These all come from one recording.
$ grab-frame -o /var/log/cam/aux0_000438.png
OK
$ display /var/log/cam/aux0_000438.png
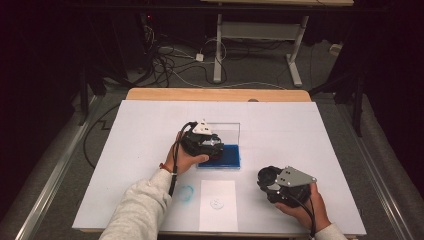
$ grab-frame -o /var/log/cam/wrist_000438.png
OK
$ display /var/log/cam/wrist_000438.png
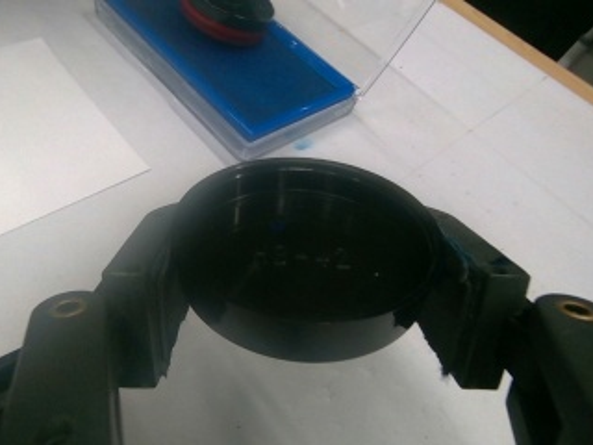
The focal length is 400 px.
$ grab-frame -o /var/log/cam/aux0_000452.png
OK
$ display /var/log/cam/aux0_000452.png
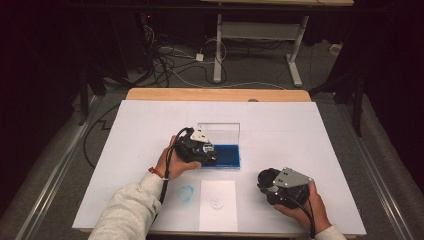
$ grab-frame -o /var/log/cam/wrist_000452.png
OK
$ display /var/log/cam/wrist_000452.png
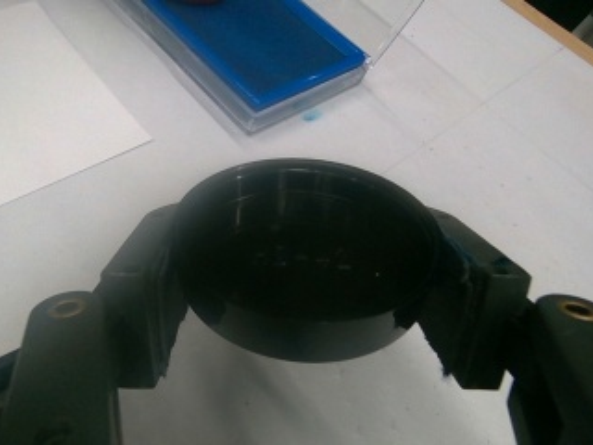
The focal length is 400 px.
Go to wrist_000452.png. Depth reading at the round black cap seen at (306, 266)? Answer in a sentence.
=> Looking through the camera, the round black cap seen at (306, 266) is about 10.6 cm away.
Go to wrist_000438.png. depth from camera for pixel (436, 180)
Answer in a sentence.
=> The photo places pixel (436, 180) at a depth of 23.0 cm.
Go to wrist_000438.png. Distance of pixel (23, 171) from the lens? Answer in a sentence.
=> Seen from the camera, pixel (23, 171) lies at a depth of 15.3 cm.
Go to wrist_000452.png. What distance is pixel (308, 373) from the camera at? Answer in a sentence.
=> Pixel (308, 373) appears at a camera distance of 13.4 cm.
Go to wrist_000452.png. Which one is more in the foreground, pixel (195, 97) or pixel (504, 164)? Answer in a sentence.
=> Between pixel (195, 97) and pixel (504, 164), the one that comes first in depth is pixel (195, 97).
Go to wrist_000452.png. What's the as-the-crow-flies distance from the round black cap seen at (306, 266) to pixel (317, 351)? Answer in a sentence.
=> The distance of the round black cap seen at (306, 266) from pixel (317, 351) is about 2.9 cm.
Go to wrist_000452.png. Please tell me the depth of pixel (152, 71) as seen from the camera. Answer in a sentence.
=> Along the camera's viewing axis, pixel (152, 71) is 18.9 cm out.
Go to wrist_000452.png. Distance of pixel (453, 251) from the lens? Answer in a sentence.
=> In camera coordinates, pixel (453, 251) has a depth of 8.6 cm.
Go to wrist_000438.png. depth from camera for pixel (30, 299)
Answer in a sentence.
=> Pixel (30, 299) has a depth from the camera of 12.7 cm.
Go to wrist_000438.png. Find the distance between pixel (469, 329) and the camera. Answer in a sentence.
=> From where the picture was taken, pixel (469, 329) is about 7.8 cm away.
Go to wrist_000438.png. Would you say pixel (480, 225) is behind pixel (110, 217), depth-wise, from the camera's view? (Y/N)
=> Y
